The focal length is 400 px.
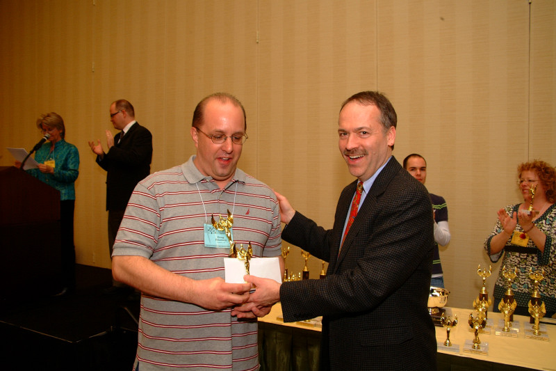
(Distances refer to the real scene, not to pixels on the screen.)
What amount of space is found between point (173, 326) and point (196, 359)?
0.15 m

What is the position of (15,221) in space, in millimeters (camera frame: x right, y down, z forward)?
(-2614, 360, 3955)

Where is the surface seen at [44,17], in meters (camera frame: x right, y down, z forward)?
(-4.19, -3.01, 7.12)

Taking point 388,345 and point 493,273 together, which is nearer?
point 388,345

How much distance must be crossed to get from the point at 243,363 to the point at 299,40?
4161 millimetres

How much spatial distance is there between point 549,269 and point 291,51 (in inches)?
140

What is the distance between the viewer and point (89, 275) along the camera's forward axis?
18.9 feet

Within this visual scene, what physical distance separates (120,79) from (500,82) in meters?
5.28

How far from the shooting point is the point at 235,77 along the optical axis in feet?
17.5

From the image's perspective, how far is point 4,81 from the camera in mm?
7660

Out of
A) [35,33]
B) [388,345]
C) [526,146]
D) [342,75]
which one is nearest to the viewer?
[388,345]

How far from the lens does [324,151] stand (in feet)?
15.5

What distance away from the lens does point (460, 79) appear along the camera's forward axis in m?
4.09

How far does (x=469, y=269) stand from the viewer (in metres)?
4.08

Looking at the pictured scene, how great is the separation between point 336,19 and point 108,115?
12.9 feet

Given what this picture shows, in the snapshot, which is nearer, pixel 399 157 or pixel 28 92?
pixel 399 157

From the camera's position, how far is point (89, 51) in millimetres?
6590

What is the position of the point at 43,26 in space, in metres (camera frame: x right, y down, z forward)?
(-4.22, -2.85, 7.14)

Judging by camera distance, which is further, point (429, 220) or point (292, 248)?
point (292, 248)

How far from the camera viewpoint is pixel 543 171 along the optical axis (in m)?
3.08

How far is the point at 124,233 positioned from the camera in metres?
1.41

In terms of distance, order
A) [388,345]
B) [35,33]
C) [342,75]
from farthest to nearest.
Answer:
[35,33], [342,75], [388,345]

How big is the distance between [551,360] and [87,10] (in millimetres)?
7495
